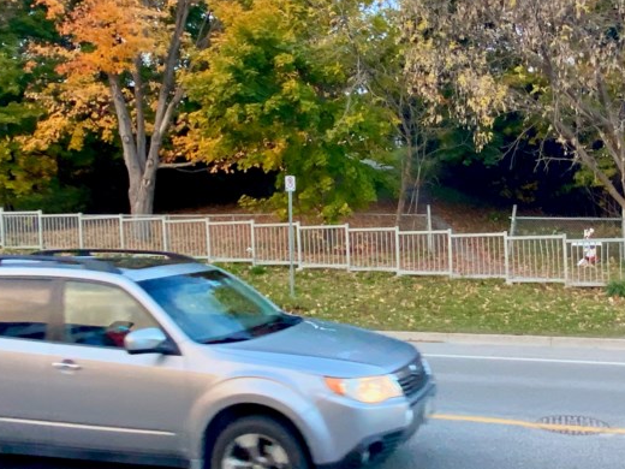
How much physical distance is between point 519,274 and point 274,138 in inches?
311

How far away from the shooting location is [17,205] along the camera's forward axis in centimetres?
2947

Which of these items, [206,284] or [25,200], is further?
[25,200]

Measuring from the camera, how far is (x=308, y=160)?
20271mm

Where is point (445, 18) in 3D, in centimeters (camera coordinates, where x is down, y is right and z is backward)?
(-494, 304, -1690)

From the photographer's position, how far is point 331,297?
51.9ft

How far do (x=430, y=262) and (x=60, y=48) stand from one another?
13.7 m

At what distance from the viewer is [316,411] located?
183 inches

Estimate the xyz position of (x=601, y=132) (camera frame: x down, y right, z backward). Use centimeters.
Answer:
(-247, 702, -1787)

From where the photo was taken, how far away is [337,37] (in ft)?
63.5

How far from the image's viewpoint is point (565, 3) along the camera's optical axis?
1541 centimetres

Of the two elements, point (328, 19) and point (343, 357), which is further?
point (328, 19)

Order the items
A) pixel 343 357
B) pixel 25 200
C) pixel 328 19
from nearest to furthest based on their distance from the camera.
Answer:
pixel 343 357 → pixel 328 19 → pixel 25 200

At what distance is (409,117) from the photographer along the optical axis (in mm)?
22806

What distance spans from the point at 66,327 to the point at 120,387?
685mm

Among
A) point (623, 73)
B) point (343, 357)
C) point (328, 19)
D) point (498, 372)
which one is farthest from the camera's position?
point (328, 19)

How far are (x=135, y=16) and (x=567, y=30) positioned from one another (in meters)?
11.8

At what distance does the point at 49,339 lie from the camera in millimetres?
5391

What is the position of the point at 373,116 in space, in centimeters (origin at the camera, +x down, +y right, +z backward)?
(-317, 163, -1984)

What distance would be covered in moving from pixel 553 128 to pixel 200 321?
51.4 feet

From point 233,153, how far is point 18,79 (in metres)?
10.4

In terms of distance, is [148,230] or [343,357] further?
[148,230]

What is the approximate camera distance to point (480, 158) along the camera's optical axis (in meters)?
29.1
